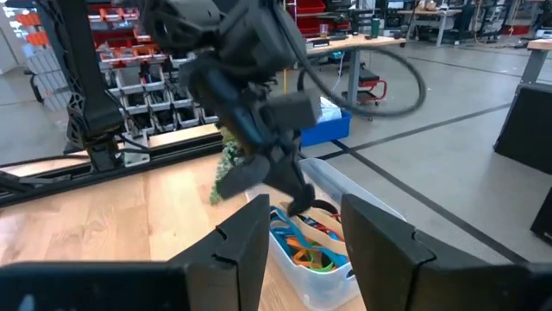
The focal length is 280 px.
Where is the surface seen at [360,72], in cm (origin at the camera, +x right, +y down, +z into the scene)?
(93.6, -95.4, 316.7)

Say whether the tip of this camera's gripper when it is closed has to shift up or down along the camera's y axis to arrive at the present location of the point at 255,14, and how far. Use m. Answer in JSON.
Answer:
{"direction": "up", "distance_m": 0.142}

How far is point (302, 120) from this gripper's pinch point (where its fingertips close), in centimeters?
20.1

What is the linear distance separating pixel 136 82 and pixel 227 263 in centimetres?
226.5

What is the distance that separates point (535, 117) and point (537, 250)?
100.2 cm

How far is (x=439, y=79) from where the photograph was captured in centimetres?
391.0

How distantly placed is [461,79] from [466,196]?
2.84m

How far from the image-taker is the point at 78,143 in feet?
1.74

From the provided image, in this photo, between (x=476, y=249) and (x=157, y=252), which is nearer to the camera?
(x=157, y=252)

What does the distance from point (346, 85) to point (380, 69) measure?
1451 mm

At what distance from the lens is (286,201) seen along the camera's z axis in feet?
1.53

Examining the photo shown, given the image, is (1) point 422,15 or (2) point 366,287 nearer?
(2) point 366,287

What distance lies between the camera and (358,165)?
2.12 m

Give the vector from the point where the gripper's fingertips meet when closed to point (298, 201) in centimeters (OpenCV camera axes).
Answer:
(1.7, 3.9, 25.1)

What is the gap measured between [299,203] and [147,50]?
2.05 meters

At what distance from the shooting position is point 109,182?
1.865 ft

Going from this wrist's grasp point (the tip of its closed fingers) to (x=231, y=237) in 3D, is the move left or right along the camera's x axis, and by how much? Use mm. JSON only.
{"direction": "left", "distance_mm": 22}

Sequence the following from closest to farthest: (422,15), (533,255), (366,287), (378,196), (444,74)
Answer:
1. (366,287)
2. (533,255)
3. (378,196)
4. (444,74)
5. (422,15)

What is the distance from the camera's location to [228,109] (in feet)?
0.97

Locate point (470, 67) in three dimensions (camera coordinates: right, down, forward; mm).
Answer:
(3013, -1393, 4325)

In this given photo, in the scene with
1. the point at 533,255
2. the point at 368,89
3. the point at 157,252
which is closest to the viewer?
the point at 157,252

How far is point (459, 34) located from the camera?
554.6cm

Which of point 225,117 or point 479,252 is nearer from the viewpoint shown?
point 225,117

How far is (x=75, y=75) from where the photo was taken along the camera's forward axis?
1.515 ft

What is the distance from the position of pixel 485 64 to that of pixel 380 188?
4.08 m

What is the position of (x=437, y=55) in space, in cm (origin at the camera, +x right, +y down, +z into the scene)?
(291.6, -184.5, 505.2)

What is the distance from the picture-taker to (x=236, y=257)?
0.06m
